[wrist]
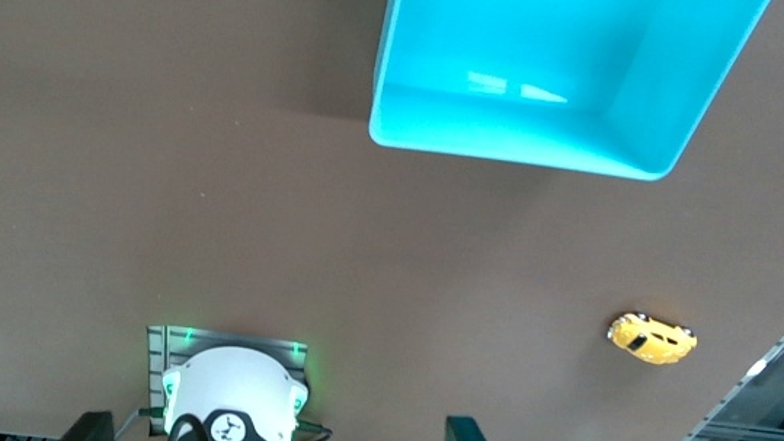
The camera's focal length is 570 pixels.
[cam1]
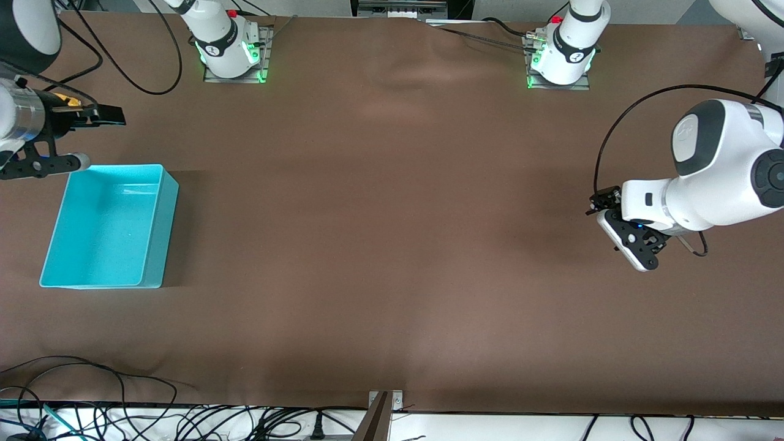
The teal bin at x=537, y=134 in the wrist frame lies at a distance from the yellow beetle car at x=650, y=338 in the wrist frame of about 13.6 inches.
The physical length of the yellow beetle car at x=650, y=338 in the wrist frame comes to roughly 3.9 inches.
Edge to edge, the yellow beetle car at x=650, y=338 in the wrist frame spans 2.1 inches.
